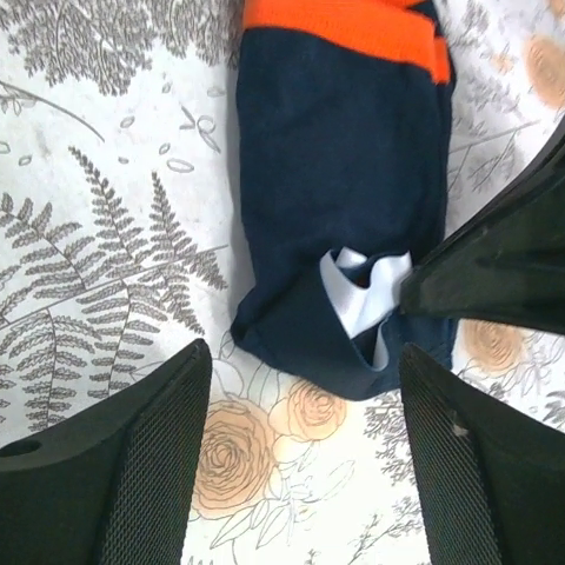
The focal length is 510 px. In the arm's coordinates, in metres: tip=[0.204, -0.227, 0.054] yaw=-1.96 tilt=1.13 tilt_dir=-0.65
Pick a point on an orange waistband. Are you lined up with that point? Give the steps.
Orange waistband: pixel (369, 26)
Where the gripper would land, going straight down: (252, 358)
Gap right in the picture ~ 0.032 m
Gap up in the picture ~ 0.129 m
Picture right, in the arm's axes = (cos(yaw), sin(yaw)) = (cos(-1.96), sin(-1.96)) = (-0.379, -0.925)
Picture up, in the arm's axes = (-sin(yaw), cos(yaw)) = (0.925, -0.379)
Move = gap right * picture right + gap up * picture up = 0.032 * (-0.379, -0.925) + 0.129 * (0.925, -0.379) = (0.107, -0.078) m
Target = tip + move = (0.204, -0.227) + (0.107, -0.078) = (0.311, -0.305) m
Distance to move = sqrt(0.107**2 + (-0.078)**2) = 0.132 m
Lined up (within 0.02 m)? 0.132 >= 0.02, so no
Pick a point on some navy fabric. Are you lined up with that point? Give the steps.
Navy fabric: pixel (344, 112)
Where the gripper would land, going straight down: (252, 358)
Gap right in the picture ~ 0.029 m
Gap up in the picture ~ 0.096 m
Picture right, in the arm's axes = (cos(yaw), sin(yaw)) = (cos(-1.96), sin(-1.96)) = (-0.379, -0.925)
Picture up, in the arm's axes = (-sin(yaw), cos(yaw)) = (0.925, -0.379)
Move = gap right * picture right + gap up * picture up = 0.029 * (-0.379, -0.925) + 0.096 * (0.925, -0.379) = (0.078, -0.063) m
Target = tip + move = (0.204, -0.227) + (0.078, -0.063) = (0.282, -0.290) m
Distance to move = sqrt(0.078**2 + (-0.063)**2) = 0.100 m
Lined up (within 0.02 m)? 0.100 >= 0.02, so no
